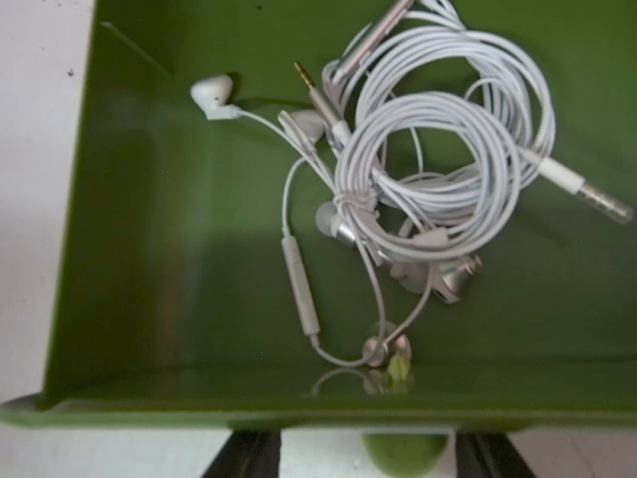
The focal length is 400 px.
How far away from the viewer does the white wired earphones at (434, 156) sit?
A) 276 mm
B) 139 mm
B
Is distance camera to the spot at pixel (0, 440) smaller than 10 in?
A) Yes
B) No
A
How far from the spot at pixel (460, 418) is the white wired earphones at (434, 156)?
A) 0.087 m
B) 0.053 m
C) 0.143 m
A
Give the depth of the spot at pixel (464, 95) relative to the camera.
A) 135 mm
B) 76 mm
A
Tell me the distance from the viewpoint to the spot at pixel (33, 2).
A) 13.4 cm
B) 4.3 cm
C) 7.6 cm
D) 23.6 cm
D
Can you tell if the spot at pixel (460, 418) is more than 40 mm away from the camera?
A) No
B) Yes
B
